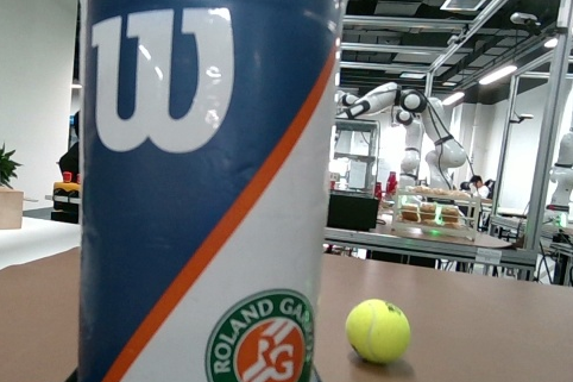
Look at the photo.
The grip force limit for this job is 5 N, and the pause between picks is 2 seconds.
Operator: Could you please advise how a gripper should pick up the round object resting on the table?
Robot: Gently, around its middle
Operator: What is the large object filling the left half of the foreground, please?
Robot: A Wilson tennis ball can
Operator: I'm wondering whether the loose ball located at (377, 329) is less wide than 6 inches.
Robot: Yep.
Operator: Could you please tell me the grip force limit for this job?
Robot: The grip force limit for this job is 5 N.
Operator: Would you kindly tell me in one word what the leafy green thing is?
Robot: Plant
